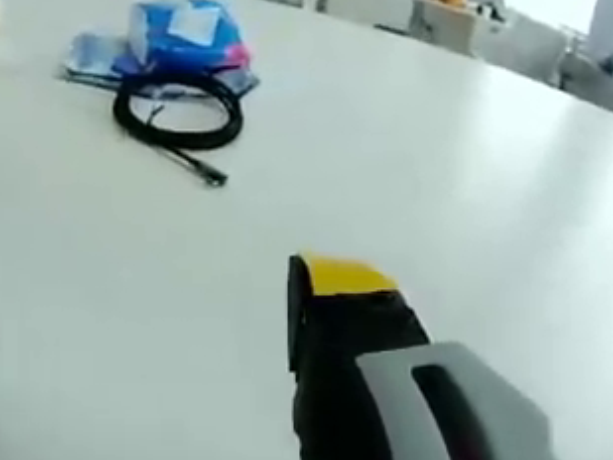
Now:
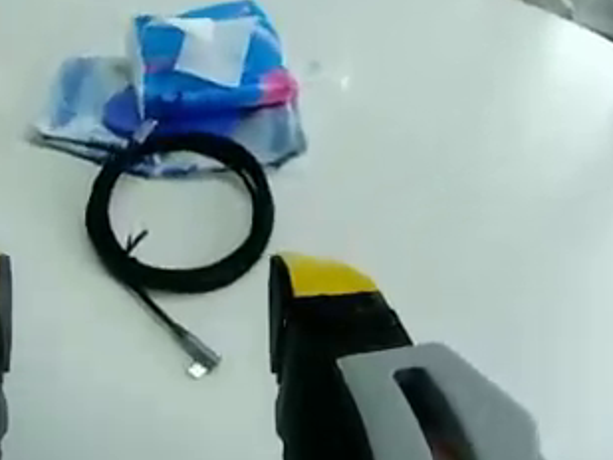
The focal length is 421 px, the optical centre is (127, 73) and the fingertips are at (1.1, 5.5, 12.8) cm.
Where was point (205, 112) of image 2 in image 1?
[187, 62]
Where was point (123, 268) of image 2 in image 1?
[142, 133]
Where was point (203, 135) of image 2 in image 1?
[189, 73]
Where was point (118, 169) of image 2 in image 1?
[130, 89]
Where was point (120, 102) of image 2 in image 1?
[123, 58]
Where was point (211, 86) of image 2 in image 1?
[191, 45]
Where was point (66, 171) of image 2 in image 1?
[89, 94]
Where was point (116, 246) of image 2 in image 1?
[136, 121]
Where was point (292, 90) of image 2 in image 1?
[246, 57]
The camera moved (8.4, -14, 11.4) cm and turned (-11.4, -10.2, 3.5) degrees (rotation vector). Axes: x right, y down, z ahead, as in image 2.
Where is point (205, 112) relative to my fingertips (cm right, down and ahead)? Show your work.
Match in image 1: (187, 62)
Lens distortion: small
With the camera's turn undone = (187, 62) rotated by (11.4, 10.2, -3.5) degrees = (266, -32)
Parallax in y = -32 - 112 = -144 px
Pixels from centre = -32 - 73 = -105 px
Depth = (focal length * move down - pixels from centre * move ahead) / parallax = (421 * (-14) - (-105) * 11.4) / (-144) = (-5894 - (-1197)) / (-144) = -4697 / (-144) = 32.6 cm
Right of the camera = (x - centre x) * depth / focal length = (205 - 127) * 32.6 / 421 = 6.0 cm
Down from the camera = (y - centre y) * depth / focal length = (112 - 73) * 32.6 / 421 = 3.0 cm
From the fingertips = (right, down, depth) - fingertips = (6.0, 3.0, 32.6) - (1.1, 5.5, 12.8) = (4.9, -2.5, 19.8) cm
Between the fingers? no
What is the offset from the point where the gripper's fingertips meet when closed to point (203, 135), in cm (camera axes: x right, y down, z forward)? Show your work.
Match in image 1: (189, 73)
Lens distortion: small
With the camera's turn undone = (189, 73) rotated by (11.4, 10.2, -3.5) degrees = (268, -20)
Parallax in y = -20 - 135 = -155 px
Pixels from centre = -20 - 73 = -93 px
Depth = (focal length * move down - pixels from centre * move ahead) / parallax = (421 * (-14) - (-93) * 11.4) / (-155) = (-5894 - (-1060.2)) / (-155) = -4833.8 / (-155) = 31.2 cm
Right of the camera = (x - centre x) * depth / focal length = (203 - 127) * 31.2 / 421 = 5.6 cm
Down from the camera = (y - centre y) * depth / focal length = (135 - 73) * 31.2 / 421 = 4.6 cm
From the fingertips = (right, down, depth) - fingertips = (5.6, 4.6, 31.2) - (1.1, 5.5, 12.8) = (4.5, -0.9, 18.4) cm
Between the fingers? no
